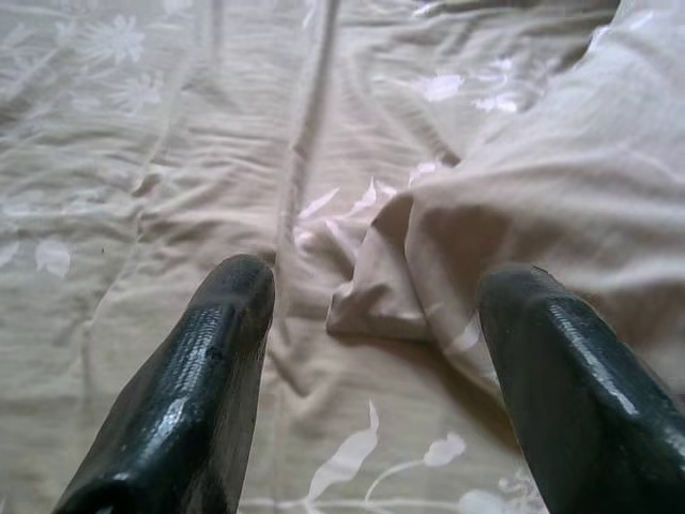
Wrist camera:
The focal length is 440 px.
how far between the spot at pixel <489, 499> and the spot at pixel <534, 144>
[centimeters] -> Approx. 24.4 cm.
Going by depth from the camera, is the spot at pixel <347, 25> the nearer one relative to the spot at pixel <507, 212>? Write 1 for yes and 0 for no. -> 0
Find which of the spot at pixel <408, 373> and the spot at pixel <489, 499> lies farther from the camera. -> The spot at pixel <408, 373>.
